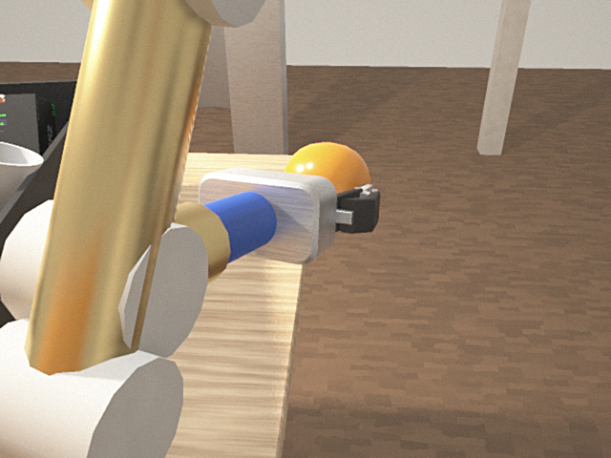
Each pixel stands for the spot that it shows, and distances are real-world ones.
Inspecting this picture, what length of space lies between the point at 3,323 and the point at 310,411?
4.205 ft

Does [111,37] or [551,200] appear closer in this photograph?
[111,37]

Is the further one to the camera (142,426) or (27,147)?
(27,147)

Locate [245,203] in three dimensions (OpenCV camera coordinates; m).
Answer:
(-0.039, -0.017, 0.357)

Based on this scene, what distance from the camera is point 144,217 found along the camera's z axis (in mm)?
225

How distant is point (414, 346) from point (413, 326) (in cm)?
10.0

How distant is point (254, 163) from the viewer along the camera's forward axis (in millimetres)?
925

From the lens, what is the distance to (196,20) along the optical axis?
22.9 cm

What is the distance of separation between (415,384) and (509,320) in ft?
1.588

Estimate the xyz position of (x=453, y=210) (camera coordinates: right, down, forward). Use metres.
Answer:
(0.714, -0.090, 2.602)

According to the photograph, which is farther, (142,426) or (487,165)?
(487,165)

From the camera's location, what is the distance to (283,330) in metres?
0.568

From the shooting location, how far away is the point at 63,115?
784 mm

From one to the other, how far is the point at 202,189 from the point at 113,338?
0.194 meters

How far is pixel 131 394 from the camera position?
0.220 meters

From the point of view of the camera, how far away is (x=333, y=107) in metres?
3.888

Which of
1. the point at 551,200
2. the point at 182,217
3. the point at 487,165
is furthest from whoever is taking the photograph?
the point at 487,165

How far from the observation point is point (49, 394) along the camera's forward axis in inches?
8.41

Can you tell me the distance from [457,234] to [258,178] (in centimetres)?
215.6

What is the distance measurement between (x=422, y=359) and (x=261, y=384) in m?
1.360

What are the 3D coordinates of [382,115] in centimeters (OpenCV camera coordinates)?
(53.0, -78.0, 372.9)

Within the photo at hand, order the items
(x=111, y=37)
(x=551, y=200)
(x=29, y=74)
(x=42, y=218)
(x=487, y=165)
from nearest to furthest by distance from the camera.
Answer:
(x=111, y=37)
(x=42, y=218)
(x=551, y=200)
(x=487, y=165)
(x=29, y=74)

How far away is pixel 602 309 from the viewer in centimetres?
197.2
